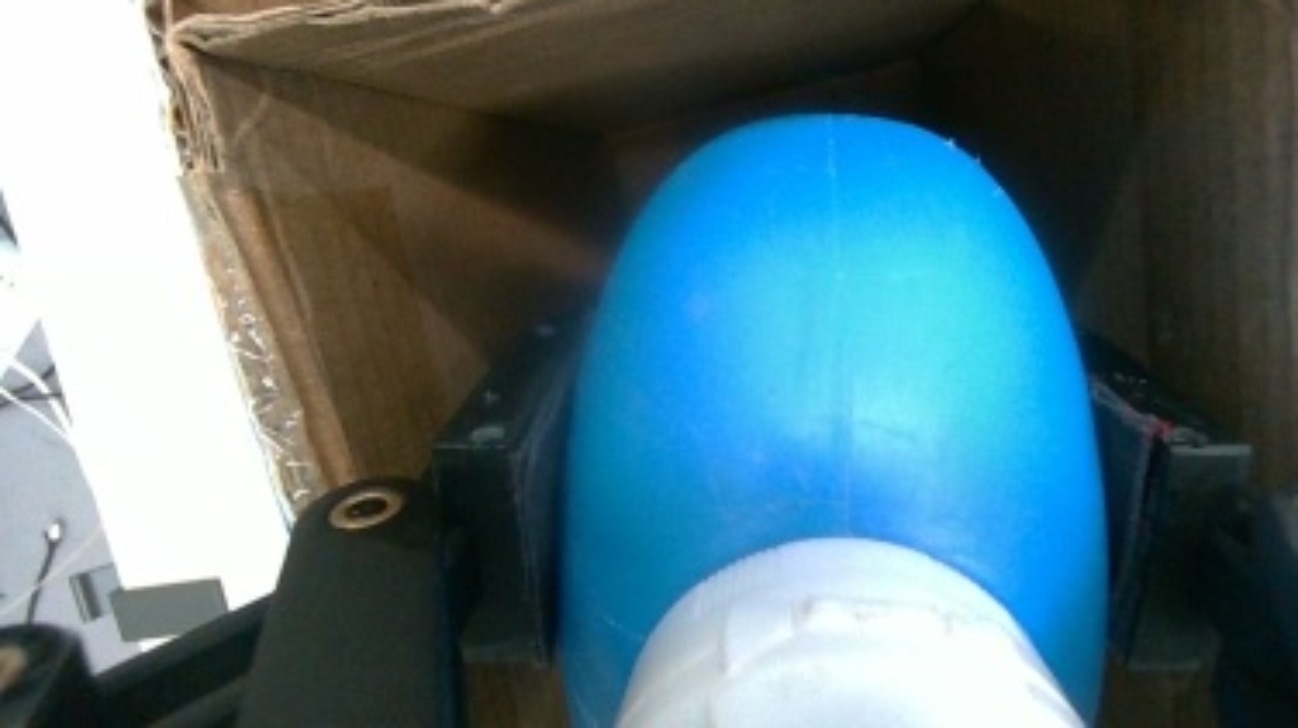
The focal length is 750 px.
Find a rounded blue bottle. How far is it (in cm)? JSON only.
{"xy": [833, 388], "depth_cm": 6.8}
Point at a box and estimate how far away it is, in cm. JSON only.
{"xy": [1161, 22], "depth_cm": 8.5}
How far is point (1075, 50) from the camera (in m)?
0.11
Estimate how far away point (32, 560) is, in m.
1.04
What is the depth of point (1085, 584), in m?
0.07
